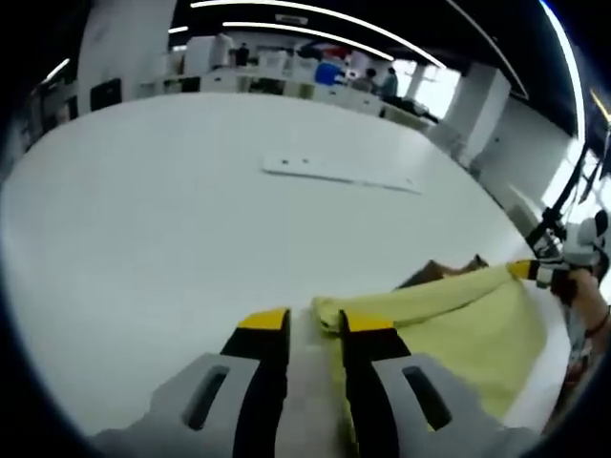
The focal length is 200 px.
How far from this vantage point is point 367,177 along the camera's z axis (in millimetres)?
308

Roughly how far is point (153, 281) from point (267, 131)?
1.138 ft

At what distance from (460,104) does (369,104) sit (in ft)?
9.59

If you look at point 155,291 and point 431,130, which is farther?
point 431,130

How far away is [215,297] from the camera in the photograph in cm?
12.4

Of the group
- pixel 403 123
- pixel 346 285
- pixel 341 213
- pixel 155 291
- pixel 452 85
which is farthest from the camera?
pixel 452 85

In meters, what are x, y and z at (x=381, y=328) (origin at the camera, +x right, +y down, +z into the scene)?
(0.032, 0.049, 0.083)

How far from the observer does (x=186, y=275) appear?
0.13 m

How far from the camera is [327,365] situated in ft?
0.35

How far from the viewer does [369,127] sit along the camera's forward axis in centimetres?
61.2

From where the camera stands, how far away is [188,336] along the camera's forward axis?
0.321ft

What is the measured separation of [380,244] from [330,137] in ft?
0.99

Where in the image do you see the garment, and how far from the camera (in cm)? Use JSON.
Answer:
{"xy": [449, 320], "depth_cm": 14.1}

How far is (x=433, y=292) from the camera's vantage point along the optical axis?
0.489ft

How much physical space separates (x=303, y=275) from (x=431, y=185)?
0.37 metres

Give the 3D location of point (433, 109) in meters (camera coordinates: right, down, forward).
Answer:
(2.899, -2.791, 3.656)

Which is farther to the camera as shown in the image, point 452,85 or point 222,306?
point 452,85

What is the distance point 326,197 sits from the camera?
24.4 cm
